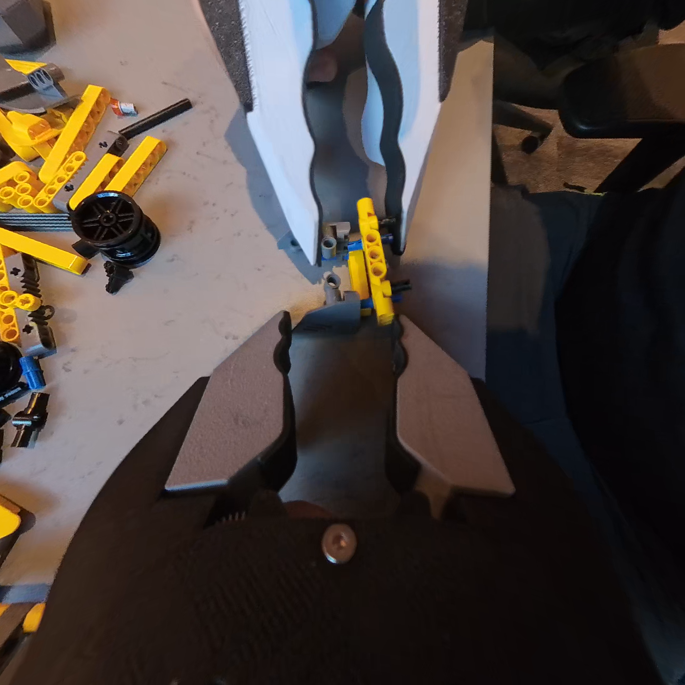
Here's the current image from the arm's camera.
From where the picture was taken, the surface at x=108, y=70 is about 19 cm away.
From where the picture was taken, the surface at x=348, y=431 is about 14 cm away.
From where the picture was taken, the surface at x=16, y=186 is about 16 cm away.
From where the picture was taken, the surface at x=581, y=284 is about 27 cm away.
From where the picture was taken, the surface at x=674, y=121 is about 26 cm away.
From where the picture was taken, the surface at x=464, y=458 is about 7 cm away.
